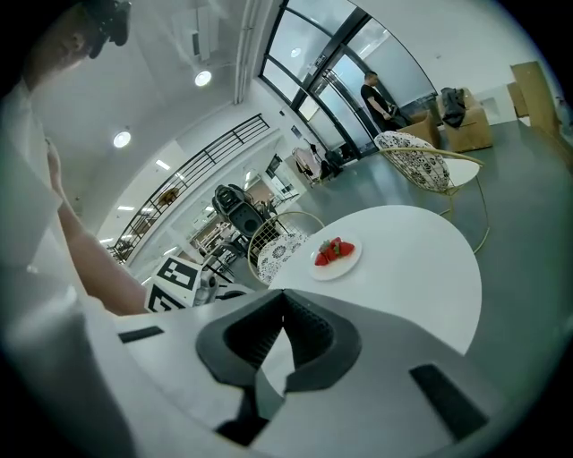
Point x=246, y=177 vs point x=399, y=195: is the first one nearer the camera?
no
Could you estimate how far point x=320, y=205 is from the camera?
approximately 3.03 m
nearer the camera? point x=234, y=139 or point x=286, y=148
point x=234, y=139
Compute the depth of point x=200, y=109 in camera coordinates.
approximately 3.51 m
How far is it from point x=320, y=205 over to point x=246, y=177?
approximately 3.34 m
What depth does the camera see point x=276, y=199 at?
approximately 5.29 m
What distance is there between point x=399, y=195 and point x=200, y=109?
approximately 6.30 m
